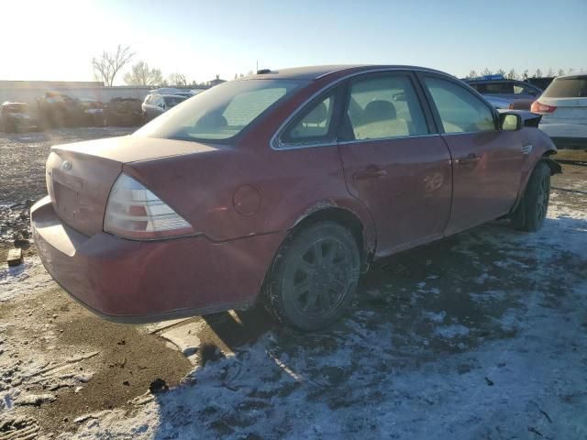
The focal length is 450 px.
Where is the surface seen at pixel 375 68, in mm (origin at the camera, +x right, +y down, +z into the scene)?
(590, -1091, 3215)

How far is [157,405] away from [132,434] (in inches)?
7.9

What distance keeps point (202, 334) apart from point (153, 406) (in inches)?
28.0

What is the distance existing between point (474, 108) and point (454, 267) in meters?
1.39

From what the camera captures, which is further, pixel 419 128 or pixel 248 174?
pixel 419 128

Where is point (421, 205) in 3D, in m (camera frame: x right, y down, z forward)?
(0.93, -0.10, 3.25)

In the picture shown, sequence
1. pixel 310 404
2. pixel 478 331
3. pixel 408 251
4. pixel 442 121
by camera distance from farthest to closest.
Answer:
pixel 408 251 > pixel 442 121 > pixel 478 331 > pixel 310 404

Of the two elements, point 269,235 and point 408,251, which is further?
point 408,251

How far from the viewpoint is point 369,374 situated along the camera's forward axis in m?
2.44

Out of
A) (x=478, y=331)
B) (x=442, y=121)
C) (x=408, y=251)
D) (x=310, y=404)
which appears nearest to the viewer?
(x=310, y=404)

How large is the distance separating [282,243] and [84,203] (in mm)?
1081

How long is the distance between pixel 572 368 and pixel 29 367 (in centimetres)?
304

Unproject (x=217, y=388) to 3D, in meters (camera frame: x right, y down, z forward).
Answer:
(-0.40, 0.88, 2.34)

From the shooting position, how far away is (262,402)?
223 cm

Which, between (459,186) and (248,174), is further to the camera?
(459,186)

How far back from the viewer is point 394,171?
9.89 feet

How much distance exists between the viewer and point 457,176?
3.49 metres

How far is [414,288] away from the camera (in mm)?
3490

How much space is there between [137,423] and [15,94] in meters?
57.3

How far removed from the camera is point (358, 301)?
10.9 feet

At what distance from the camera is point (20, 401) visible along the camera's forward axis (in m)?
2.28

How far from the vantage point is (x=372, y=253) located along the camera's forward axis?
122 inches

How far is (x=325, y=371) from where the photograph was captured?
2.47 meters
